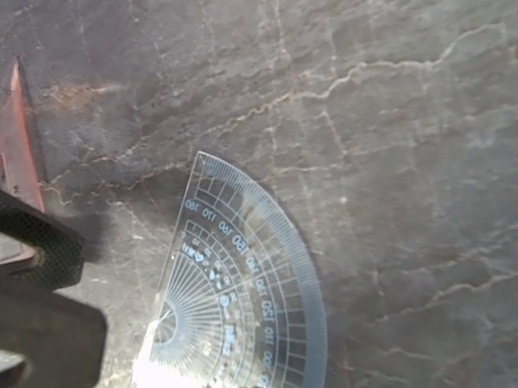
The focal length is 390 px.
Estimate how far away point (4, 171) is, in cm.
15.8
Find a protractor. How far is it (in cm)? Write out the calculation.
Position in the image: (239, 312)
Endpoints: (153, 314), (325, 364)
Size in pixels = sqrt((325 - 153)^2 + (364 - 314)^2) = 179 px
Physical size ≈ 5.5 cm
Distance from the camera = focal length * physical size / size in pixels = 390 * 5.5 / 179 = 12.0 cm
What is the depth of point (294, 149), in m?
0.112
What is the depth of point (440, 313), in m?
0.097
